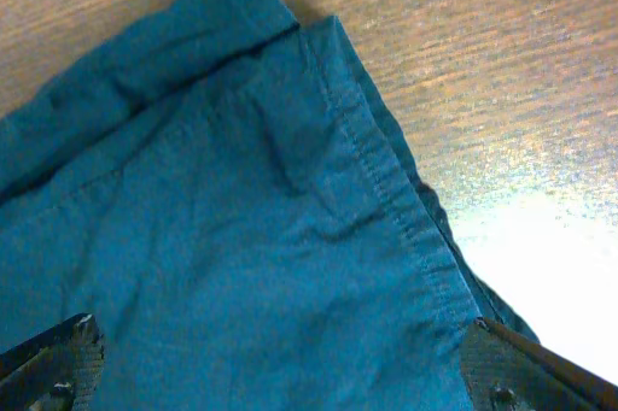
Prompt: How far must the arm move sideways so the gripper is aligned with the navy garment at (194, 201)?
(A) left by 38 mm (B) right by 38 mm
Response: (A)

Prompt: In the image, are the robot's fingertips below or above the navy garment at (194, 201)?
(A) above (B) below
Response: (B)

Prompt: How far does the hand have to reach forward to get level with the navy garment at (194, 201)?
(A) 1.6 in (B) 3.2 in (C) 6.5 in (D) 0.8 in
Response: (B)

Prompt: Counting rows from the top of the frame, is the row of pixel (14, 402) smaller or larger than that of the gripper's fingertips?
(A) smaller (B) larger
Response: (B)

